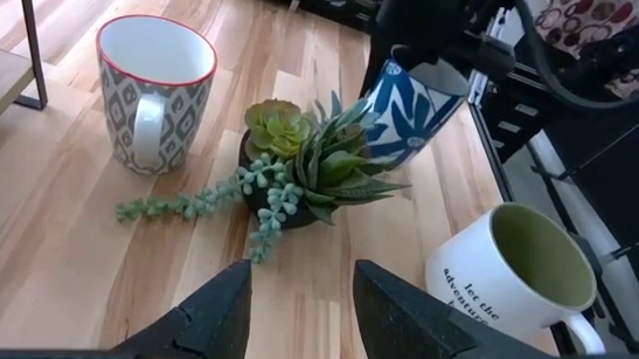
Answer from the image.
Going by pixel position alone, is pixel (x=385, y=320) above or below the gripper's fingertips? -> below
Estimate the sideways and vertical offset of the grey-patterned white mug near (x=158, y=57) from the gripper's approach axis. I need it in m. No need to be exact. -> 0.11 m to the left and 0.07 m up
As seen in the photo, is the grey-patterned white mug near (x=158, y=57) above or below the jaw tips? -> above
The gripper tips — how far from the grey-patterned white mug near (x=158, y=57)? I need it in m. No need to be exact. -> 0.27 m
